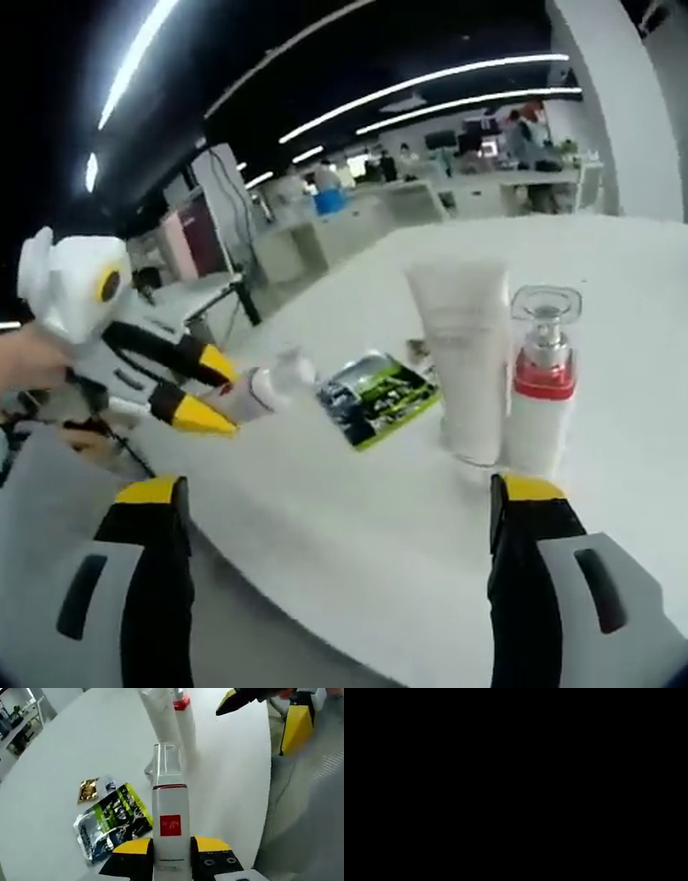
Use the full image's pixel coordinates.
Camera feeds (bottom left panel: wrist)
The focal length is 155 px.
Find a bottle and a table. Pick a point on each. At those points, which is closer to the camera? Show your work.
Bottle: pixel (171, 825), depth ~ 10.0 cm
Table: pixel (71, 760), depth ~ 44.8 cm
Comparison: 10.0 < 44.8
Closer to the camera: bottle
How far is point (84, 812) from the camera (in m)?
0.302
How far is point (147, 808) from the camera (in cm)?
27.9
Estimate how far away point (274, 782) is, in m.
0.247
